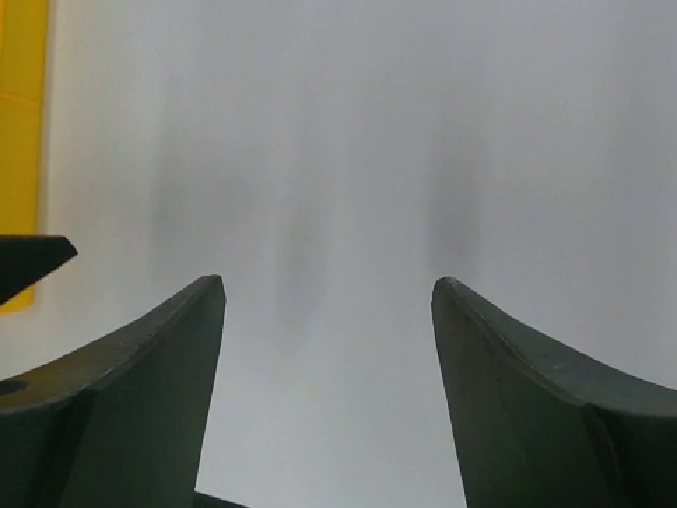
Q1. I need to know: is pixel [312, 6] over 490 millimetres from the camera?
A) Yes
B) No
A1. B) No

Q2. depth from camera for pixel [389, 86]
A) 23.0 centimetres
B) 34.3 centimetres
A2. B) 34.3 centimetres

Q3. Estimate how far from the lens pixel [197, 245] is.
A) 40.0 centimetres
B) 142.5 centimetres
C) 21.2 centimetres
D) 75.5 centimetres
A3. A) 40.0 centimetres

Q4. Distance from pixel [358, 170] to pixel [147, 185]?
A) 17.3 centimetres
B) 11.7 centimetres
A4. A) 17.3 centimetres

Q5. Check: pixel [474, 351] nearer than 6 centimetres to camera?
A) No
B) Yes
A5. A) No

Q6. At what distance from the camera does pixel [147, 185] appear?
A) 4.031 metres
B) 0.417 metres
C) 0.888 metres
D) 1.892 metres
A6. B) 0.417 metres

